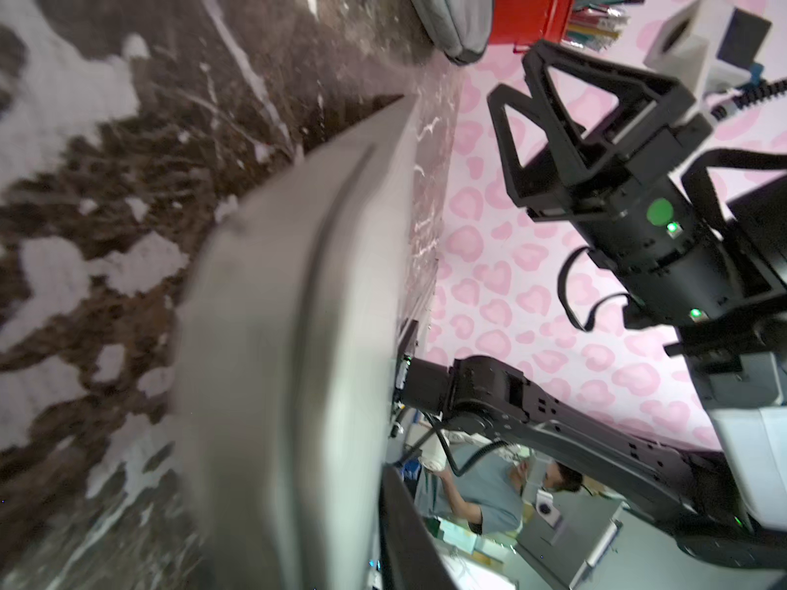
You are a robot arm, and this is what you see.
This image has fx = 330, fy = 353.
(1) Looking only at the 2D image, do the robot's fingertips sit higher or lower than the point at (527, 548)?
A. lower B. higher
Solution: B
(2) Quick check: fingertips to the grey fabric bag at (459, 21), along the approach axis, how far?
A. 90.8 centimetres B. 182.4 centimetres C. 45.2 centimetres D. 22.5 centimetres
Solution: D
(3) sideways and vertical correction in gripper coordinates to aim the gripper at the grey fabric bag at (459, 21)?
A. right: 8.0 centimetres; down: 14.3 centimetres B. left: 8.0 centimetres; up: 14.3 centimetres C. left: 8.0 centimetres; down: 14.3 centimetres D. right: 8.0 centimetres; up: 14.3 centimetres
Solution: D
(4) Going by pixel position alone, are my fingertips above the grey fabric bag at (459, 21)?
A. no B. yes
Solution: A
